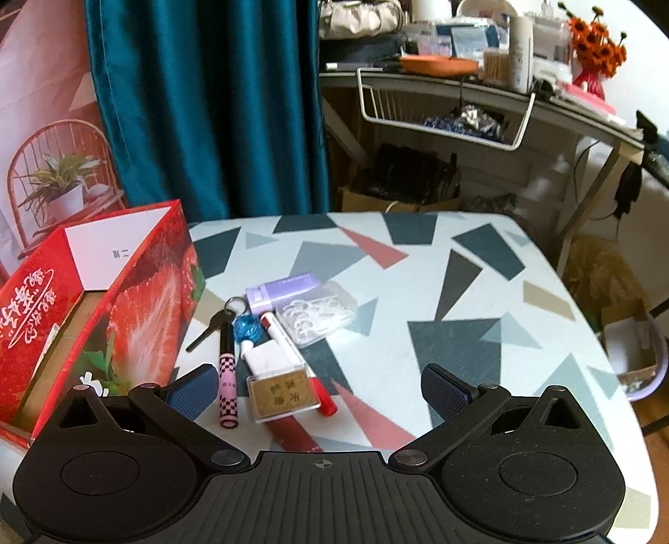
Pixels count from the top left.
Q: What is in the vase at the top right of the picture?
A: Orange flowers
Q: closer to camera: the pens seen at (228, 376) or the spot seen at (460, 293)?
A: the pens
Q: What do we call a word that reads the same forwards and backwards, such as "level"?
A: A word that reads the same in both directions is called a palindrome.
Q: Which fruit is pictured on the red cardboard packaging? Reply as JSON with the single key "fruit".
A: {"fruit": "strawberry"}
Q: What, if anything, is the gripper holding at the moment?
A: Nothing
